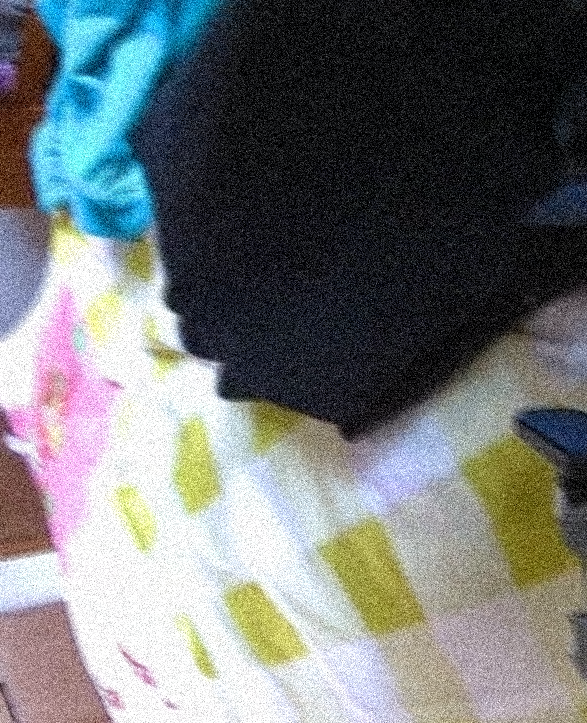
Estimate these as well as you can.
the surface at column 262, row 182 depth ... 8 inches
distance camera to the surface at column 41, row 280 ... 98 inches
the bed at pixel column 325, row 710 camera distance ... 13 inches
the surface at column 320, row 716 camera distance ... 14 inches
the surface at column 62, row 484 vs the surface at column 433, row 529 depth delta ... 22 inches
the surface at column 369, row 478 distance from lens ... 11 inches
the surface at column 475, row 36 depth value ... 6 inches
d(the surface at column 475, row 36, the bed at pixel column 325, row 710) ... 14 inches
